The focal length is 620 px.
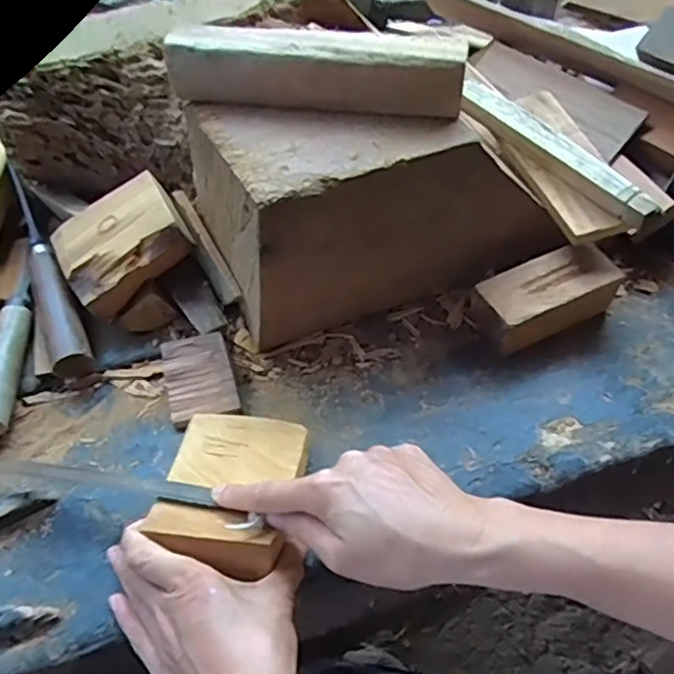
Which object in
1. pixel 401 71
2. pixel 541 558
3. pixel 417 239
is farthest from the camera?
pixel 417 239

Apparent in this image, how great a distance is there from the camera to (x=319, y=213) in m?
0.434

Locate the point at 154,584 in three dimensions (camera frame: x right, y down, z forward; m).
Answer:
(-0.109, 0.148, 0.370)

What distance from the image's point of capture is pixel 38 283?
54.0cm

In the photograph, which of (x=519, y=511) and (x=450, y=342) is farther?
(x=450, y=342)

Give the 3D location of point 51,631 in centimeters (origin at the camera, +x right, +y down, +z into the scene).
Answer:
(-18.5, 19.1, 40.2)

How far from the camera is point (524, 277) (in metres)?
0.512

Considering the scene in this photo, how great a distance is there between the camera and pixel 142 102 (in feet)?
1.810

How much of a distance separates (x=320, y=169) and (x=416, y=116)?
89 mm

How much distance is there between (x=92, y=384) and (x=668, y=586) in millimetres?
438

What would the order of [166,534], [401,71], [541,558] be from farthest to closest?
1. [401,71]
2. [166,534]
3. [541,558]

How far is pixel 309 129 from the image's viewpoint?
1.483 ft

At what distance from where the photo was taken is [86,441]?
0.490m

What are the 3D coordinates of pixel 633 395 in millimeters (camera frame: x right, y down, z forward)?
(236, 46, 494)

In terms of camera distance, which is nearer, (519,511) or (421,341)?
(519,511)

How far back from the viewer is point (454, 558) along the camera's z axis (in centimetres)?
32.0

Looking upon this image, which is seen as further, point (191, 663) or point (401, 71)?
point (401, 71)

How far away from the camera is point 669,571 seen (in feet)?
0.978

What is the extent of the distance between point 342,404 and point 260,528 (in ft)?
0.474

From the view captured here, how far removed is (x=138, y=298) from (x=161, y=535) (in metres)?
0.221

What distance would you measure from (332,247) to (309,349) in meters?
0.103

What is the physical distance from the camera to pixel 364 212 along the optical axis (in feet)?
1.486

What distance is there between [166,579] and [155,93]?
0.407 metres
